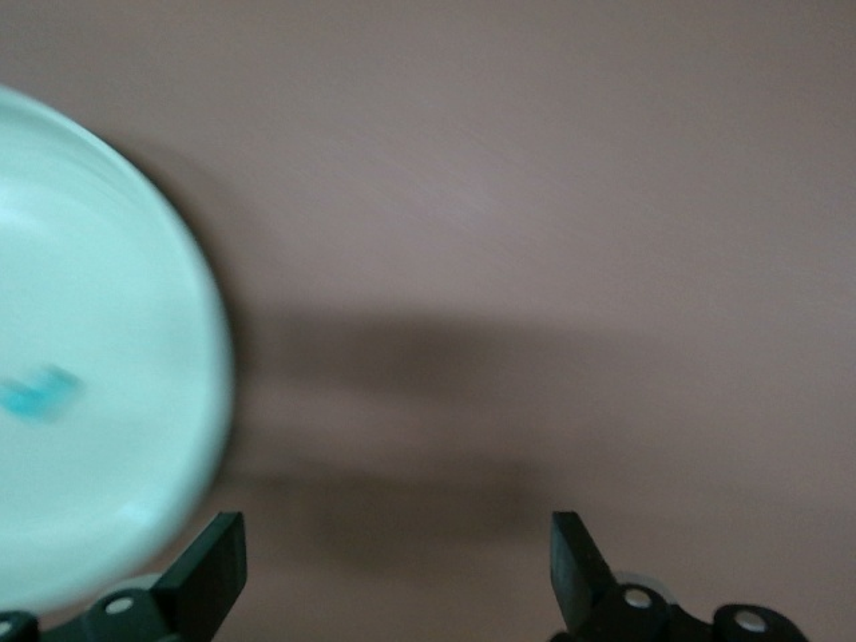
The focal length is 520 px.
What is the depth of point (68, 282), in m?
0.206
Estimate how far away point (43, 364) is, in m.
0.209
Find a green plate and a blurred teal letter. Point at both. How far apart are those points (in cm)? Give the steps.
Green plate: at (122, 268), depth ≈ 20.4 cm
Blurred teal letter: at (39, 393), depth ≈ 21.0 cm
Difference in the image plane ≈ 6.3 cm
Depth difference = 21.0 - 20.4 = 0.6 cm
Total distance = √(difference in the image plane² + depth difference²) = √(6.3² + 0.6²) = 6.3 cm
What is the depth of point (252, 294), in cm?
21.4
